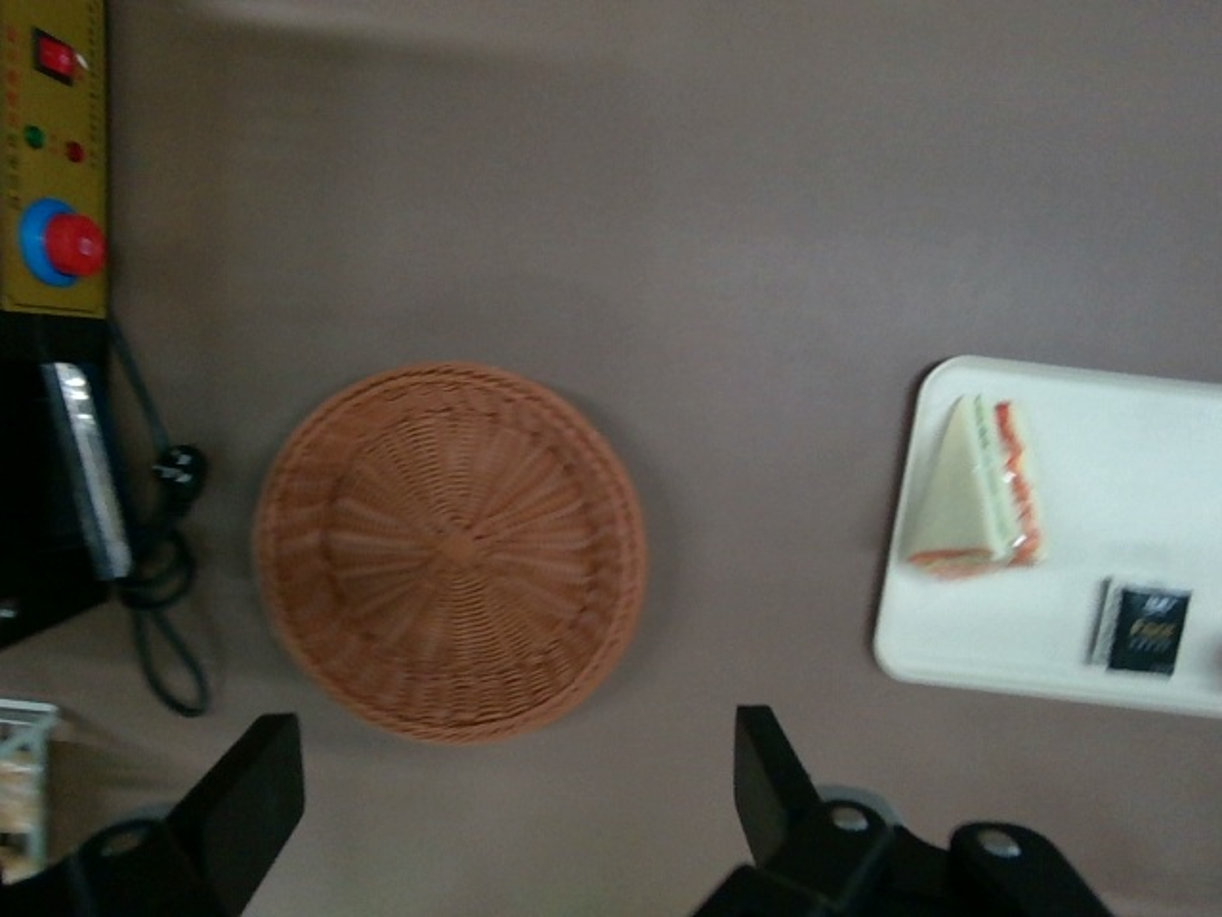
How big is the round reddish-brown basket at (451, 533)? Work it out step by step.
Physical size ≈ 29.5 cm
Opposite edges: (314, 413), (591, 690)
Size in the image = sqrt((591 - 314)^2 + (690 - 413)^2) = 392 px
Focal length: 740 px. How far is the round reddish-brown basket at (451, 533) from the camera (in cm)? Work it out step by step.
Depth = focal length * physical size / size in the image = 740 * 29.5 / 392 = 55.7 cm
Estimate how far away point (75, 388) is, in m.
0.486
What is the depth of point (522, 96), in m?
0.555
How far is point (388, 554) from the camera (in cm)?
59.8
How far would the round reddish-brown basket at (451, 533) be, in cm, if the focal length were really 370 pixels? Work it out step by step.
Depth = focal length * physical size / size in the image = 370 * 29.5 / 392 = 27.8 cm
